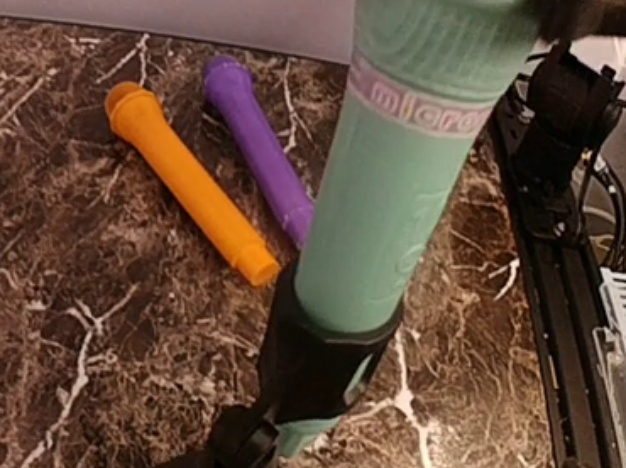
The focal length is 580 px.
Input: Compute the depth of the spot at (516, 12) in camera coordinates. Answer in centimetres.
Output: 9.9 cm, roughly.
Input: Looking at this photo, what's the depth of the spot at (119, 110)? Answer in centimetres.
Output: 48.1 cm or so.
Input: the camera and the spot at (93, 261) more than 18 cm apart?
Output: yes
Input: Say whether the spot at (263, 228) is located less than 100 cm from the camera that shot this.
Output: yes
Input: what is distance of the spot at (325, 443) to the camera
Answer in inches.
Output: Close to 14.0 in.
